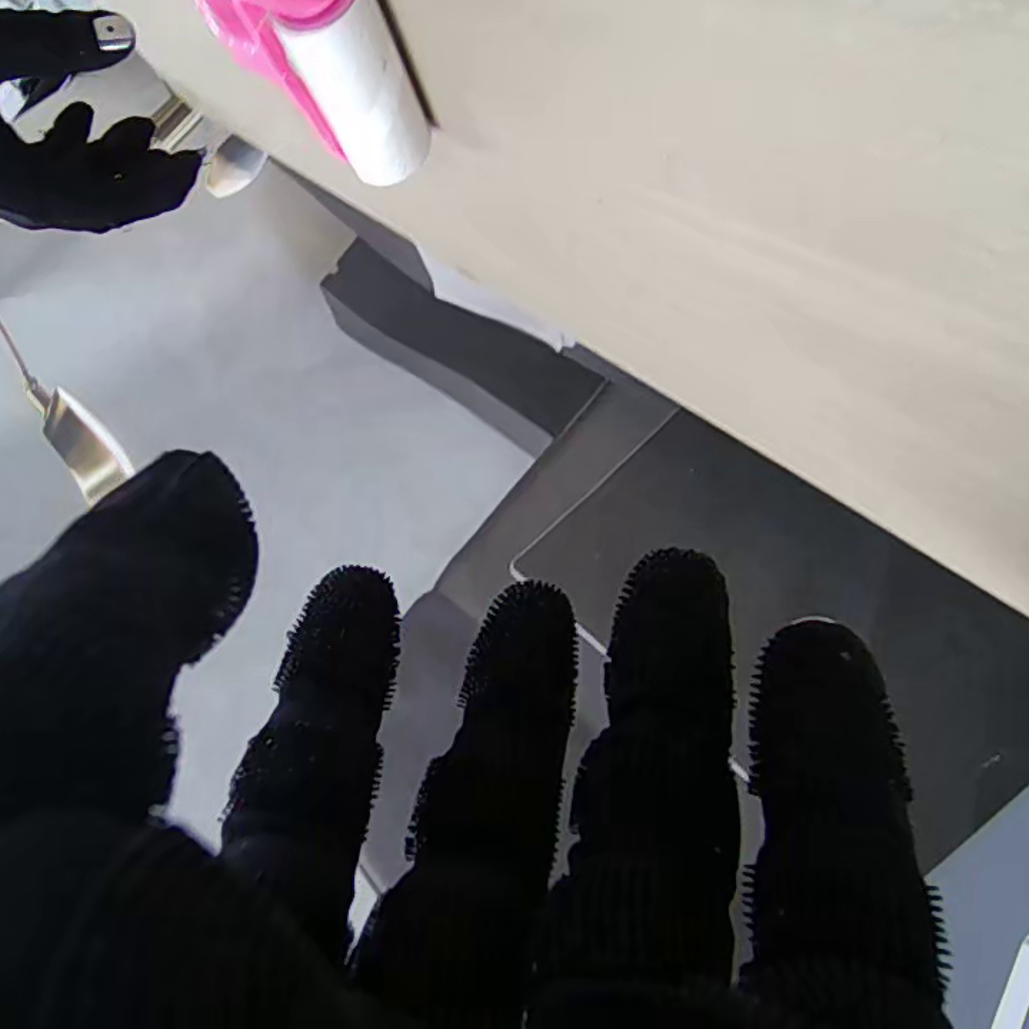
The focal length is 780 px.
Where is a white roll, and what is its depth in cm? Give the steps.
Location: (343, 55)
Edge pixels: (320, 109), (406, 73)
Size in the image = sqrt((406 - 320)**2 + (109 - 73)**2) = 93 px
Physical size ~ 4.3 cm
Distance = focal length * physical size / size in the image = 780 * 4.3 / 93 = 36.1 cm
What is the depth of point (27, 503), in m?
0.865
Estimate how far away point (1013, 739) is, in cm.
41.5
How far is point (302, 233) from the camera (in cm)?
83.1
